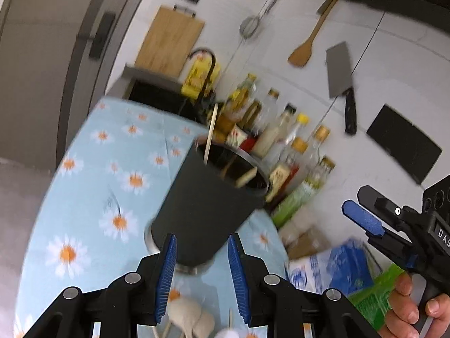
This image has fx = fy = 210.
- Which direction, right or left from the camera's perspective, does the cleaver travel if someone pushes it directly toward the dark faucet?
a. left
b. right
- a.
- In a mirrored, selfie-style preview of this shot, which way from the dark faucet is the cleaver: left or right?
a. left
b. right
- a.
